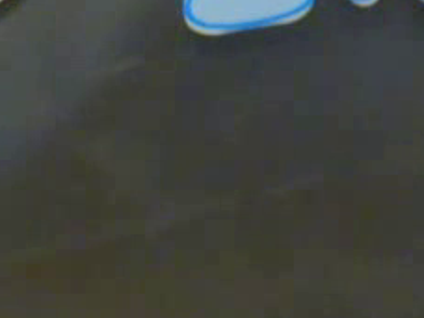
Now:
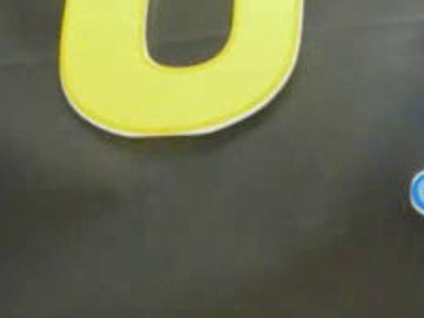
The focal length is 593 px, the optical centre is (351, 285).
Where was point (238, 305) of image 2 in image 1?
[39, 178]
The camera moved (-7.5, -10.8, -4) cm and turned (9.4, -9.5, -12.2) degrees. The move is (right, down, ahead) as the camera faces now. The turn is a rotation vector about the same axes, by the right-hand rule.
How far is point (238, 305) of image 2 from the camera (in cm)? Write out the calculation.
Same point in image 1: (39, 178)
Lens distortion: too large to triangulate
Estimated depth ~ 62.3 cm
